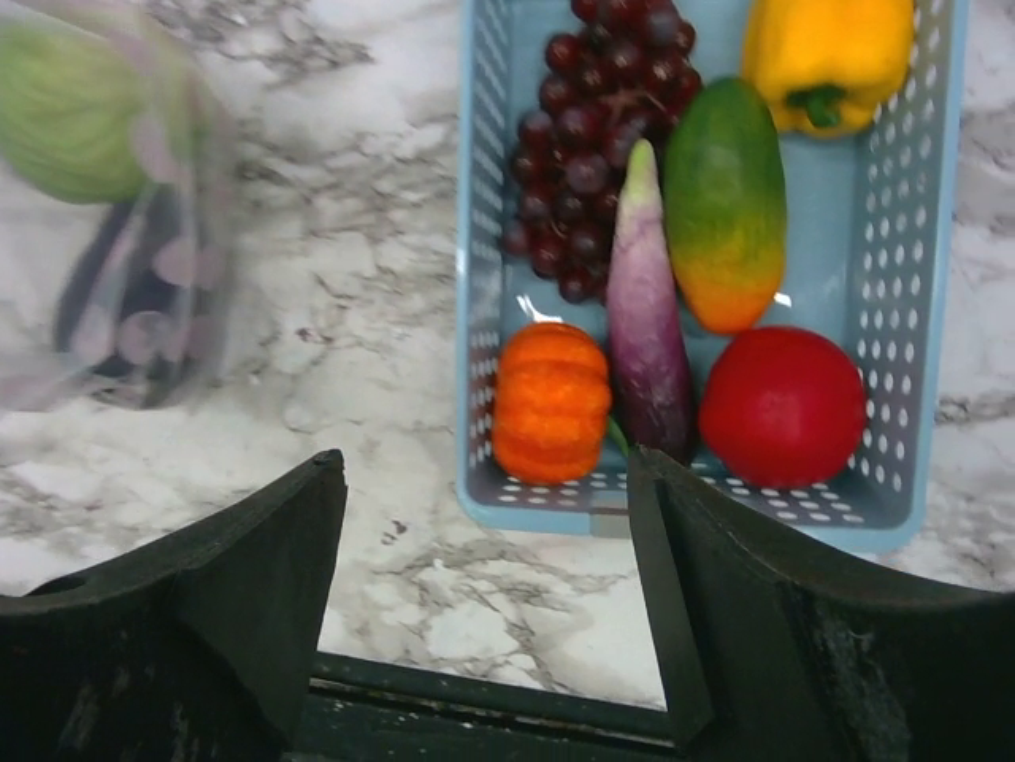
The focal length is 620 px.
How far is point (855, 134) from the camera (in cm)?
33.0
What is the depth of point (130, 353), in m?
0.305
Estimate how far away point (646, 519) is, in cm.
13.1
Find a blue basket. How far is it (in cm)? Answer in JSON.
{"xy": [873, 191], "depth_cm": 31.3}
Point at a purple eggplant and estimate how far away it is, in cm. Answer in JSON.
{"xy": [654, 381], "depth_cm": 31.4}
